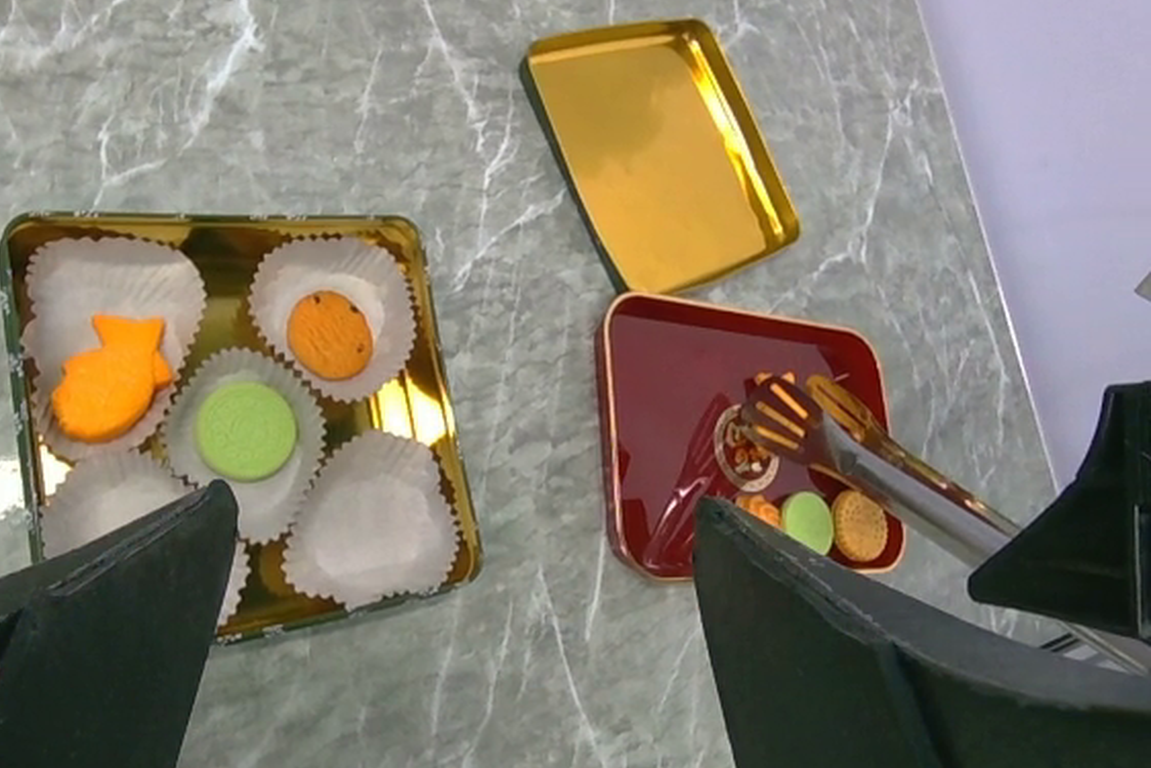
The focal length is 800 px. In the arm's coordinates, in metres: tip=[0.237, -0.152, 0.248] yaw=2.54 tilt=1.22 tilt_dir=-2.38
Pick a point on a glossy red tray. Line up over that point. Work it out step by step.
Glossy red tray: at (680, 363)
Going straight down, the gripper lands at: (218, 587)
Offset right in the image ≈ 0.259 m
Offset up in the image ≈ 0.147 m
Image right, in the arm's axes = (cos(yaw), sin(yaw)) = (cos(2.54), sin(2.54)) = (-0.824, 0.566)
Image up, in the arm's axes = (-sin(yaw), cos(yaw)) = (-0.566, -0.824)
Move = offset right × image right + offset up × image up = 0.259 × (-0.824, 0.566) + 0.147 × (-0.566, -0.824) = (-0.297, 0.025) m
Goal = tip + move = (0.237, -0.152) + (-0.297, 0.025) = (-0.060, -0.127) m
Distance to move = √((-0.297)² + 0.025²) = 0.298 m
Already lined up (within 0.02 m)? 0.298 ≥ 0.02, so no
